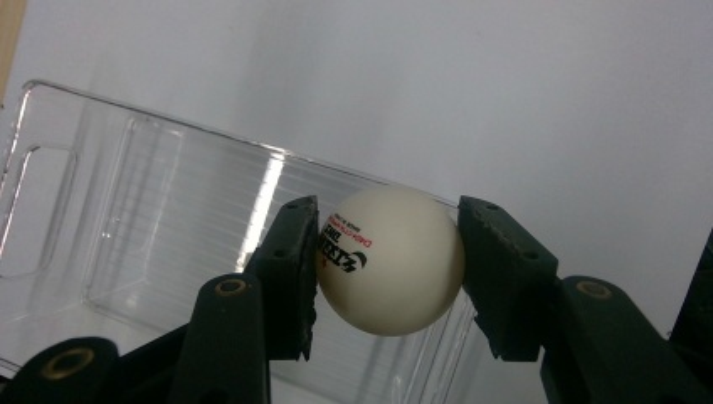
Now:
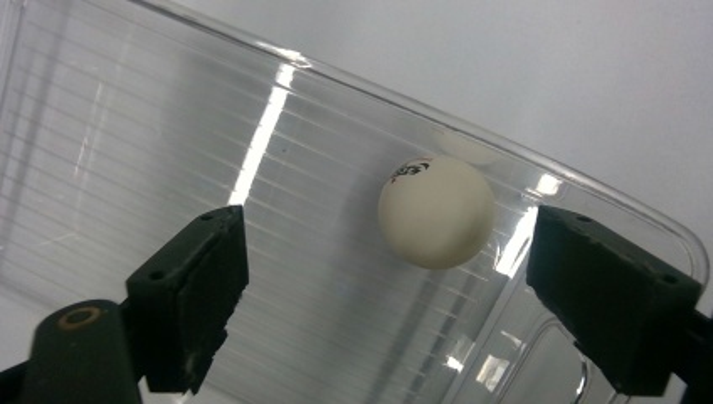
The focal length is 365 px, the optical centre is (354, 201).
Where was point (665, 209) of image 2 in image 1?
[536, 214]
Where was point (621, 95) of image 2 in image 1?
[496, 149]
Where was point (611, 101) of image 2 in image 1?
[491, 153]
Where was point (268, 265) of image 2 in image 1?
hidden
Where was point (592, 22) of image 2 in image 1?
[472, 110]
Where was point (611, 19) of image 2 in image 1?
[482, 107]
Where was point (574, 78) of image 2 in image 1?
[467, 141]
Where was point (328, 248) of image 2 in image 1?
hidden
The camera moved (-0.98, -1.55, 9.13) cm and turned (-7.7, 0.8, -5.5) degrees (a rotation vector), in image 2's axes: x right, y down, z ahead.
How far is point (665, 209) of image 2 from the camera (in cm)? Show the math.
Same point in image 1: (536, 214)
Lens distortion: small
Corrected for the turn = (536, 214) rotated by (7.7, -0.8, 5.5) degrees = (530, 182)
Shift in x = 530 - 665 = -135 px
Pixels from centre = 530 - 354 = 176 px
Depth = (focal length × move right - pixels from centre × move ahead) / shift = (365 × (-0.98) - 176 × 9.13) / (-135) = (-357.7 - 1606.88) / (-135) = -1964.58 / (-135) = 14.6 cm
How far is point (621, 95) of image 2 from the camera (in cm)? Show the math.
Same point in image 1: (496, 149)
Lens distortion: small
Corrected for the turn = (496, 149) rotated by (7.7, -0.8, 5.5) degrees = (501, 112)
Shift in x = 501 - 621 = -120 px
Pixels from centre = 501 - 354 = 147 px
Depth = (focal length × move right - pixels from centre × move ahead) / shift = (365 × (-0.98) - 147 × 9.13) / (-120) = (-357.7 - 1342.11) / (-120) = -1699.81 / (-120) = 14.2 cm
